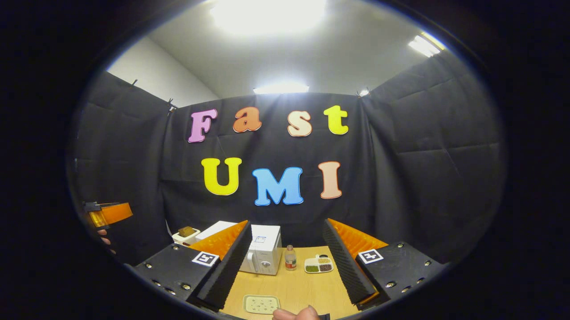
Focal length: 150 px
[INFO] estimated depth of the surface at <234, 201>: 909 mm
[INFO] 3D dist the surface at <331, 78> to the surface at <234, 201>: 2773 mm
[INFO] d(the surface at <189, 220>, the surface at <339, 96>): 1759 mm
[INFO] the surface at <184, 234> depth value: 598 mm
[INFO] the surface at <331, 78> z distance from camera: 2155 mm
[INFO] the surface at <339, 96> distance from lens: 1076 mm
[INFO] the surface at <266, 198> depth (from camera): 910 mm
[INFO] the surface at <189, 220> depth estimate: 863 mm
